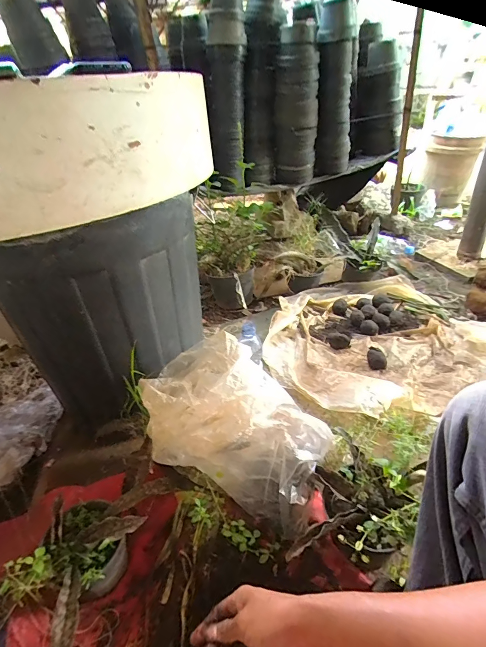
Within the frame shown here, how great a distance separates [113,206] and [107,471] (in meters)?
0.577

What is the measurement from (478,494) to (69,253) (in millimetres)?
605

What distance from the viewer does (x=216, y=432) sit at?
572mm

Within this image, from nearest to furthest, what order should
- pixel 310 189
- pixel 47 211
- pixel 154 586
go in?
pixel 47 211, pixel 154 586, pixel 310 189

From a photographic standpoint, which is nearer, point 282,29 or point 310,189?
point 282,29

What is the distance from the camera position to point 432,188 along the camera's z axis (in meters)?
2.027

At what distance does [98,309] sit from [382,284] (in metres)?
1.044

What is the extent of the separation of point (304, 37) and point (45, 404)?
140.9 centimetres

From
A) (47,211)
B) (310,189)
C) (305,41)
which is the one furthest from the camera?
(310,189)

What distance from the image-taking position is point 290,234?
66.14 inches

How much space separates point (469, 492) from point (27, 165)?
1.917 ft

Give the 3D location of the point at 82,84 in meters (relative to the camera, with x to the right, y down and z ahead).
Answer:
(-0.181, -0.271, 0.397)

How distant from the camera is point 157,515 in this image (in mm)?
685

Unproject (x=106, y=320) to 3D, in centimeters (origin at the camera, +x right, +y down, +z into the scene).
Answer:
(-24.9, -0.6, 64.1)

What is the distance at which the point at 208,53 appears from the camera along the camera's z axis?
3.693 ft

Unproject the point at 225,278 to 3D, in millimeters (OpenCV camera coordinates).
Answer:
(-60, -156, 1224)

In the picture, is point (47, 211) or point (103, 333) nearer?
point (47, 211)

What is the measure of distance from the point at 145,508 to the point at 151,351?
30.9cm

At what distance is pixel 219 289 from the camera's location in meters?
1.277

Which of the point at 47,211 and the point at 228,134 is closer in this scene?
the point at 47,211

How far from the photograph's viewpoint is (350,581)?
1.908 ft

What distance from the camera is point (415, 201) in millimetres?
1990

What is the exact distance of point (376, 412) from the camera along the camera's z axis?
2.455 feet
